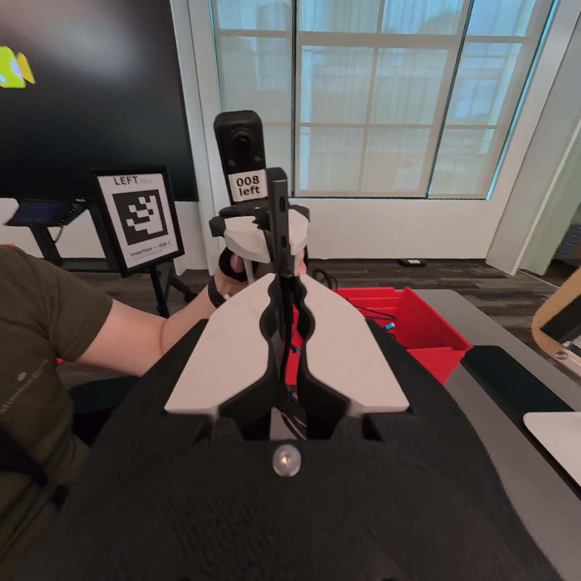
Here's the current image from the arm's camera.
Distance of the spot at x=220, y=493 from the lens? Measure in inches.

1.8 inches

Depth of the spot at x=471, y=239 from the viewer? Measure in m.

2.986 metres

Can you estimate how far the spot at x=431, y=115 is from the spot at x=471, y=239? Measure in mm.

1482 millimetres

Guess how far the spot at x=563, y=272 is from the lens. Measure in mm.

2831 millimetres

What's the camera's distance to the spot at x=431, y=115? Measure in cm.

248.6 centimetres

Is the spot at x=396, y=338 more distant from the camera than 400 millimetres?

Yes

